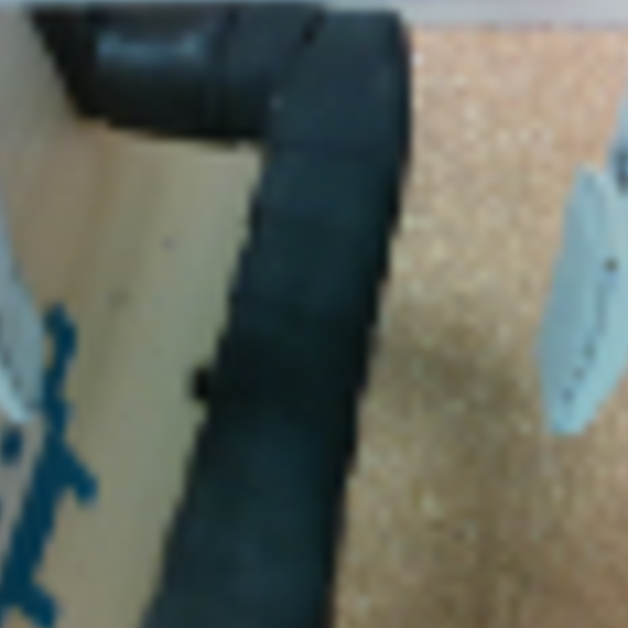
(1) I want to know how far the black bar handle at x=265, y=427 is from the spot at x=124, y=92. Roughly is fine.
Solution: around 94mm
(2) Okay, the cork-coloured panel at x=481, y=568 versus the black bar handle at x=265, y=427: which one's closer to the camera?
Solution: the black bar handle
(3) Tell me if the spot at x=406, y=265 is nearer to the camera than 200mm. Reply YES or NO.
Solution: NO
